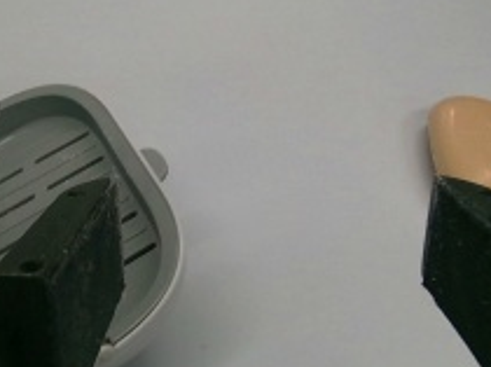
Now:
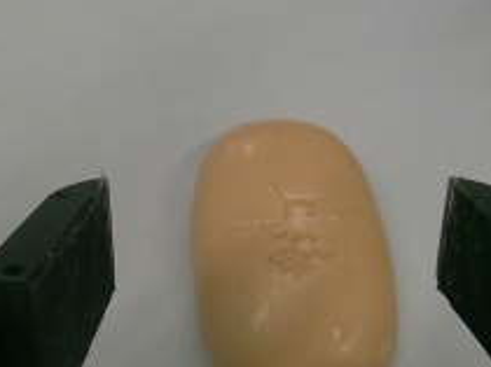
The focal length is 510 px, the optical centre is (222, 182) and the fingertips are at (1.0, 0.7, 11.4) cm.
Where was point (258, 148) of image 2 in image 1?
[460, 110]
